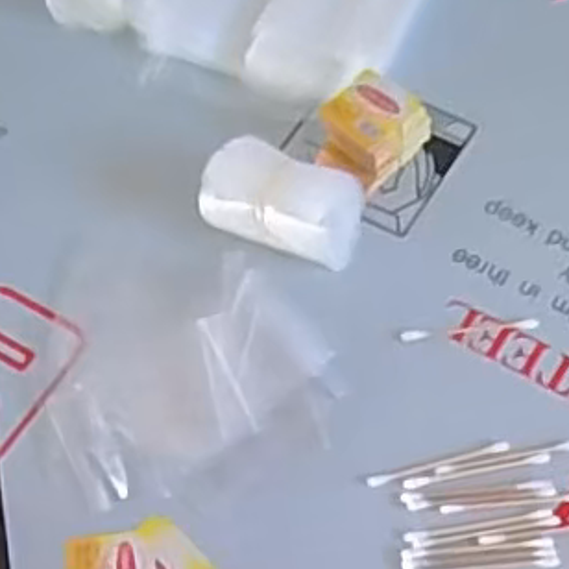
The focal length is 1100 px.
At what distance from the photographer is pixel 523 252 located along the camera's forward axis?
60.2cm

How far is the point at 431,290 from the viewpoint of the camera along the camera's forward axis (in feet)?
1.945

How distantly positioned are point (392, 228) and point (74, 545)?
0.241 m

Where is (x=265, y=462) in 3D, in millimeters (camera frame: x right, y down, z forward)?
(-10, 88, 543)

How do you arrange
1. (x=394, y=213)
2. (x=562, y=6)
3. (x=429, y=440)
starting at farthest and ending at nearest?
(x=562, y=6), (x=394, y=213), (x=429, y=440)

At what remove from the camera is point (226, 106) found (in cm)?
65.7

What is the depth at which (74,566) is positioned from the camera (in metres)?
0.527

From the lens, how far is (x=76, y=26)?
0.686 meters

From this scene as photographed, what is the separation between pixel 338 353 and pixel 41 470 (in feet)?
0.529

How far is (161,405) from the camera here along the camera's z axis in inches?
22.01

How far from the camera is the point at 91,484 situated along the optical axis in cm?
54.5

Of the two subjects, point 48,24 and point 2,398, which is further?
point 48,24

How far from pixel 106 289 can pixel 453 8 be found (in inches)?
10.82

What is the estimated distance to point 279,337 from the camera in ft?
1.883

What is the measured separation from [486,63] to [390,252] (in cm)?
14.4

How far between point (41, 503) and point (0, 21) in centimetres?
31.3

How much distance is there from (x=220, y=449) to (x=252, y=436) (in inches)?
0.66

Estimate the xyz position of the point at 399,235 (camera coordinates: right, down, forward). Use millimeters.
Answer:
(64, -27, 613)

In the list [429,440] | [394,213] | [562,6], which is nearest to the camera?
[429,440]

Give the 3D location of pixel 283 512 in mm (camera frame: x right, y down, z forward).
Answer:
(0, 111, 533)

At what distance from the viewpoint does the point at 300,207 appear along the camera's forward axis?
1.908 feet

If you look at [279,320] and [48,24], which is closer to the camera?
[279,320]

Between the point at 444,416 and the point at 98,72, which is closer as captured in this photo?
the point at 444,416
